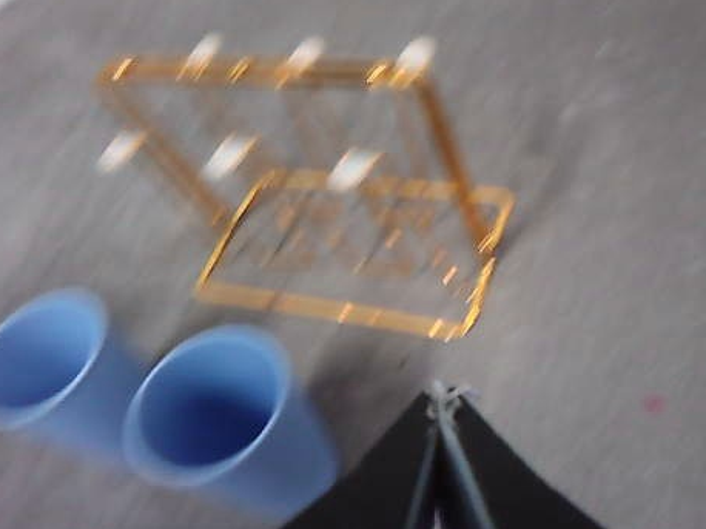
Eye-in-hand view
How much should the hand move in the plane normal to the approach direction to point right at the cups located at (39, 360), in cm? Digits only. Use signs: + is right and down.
-25.3, 13.5
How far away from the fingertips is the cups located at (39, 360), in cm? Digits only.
39.5
